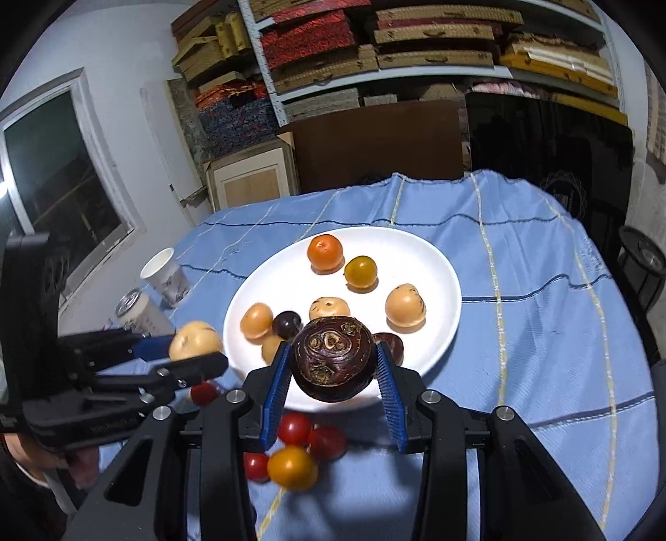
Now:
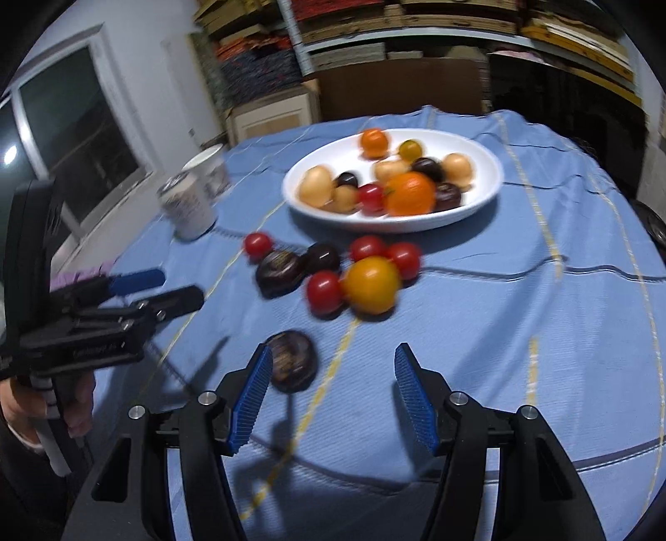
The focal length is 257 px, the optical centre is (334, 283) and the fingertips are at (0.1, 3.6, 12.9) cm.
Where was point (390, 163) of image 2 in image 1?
[329, 306]
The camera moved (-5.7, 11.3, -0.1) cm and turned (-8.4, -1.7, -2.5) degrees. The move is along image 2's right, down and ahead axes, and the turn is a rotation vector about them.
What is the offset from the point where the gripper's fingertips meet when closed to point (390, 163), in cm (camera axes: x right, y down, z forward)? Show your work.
In image 1: (329, 306)
Lens distortion: too large to triangulate
Depth ≈ 24.9 cm
Right of the camera ≈ 6.0 cm
Down from the camera ≈ -12.9 cm
From the fingertips = (right, down, depth) - fingertips = (6.0, -12.9, 24.9) - (0.1, 3.6, 12.9) = (5.9, -16.5, 12.0) cm
Between the fingers? no
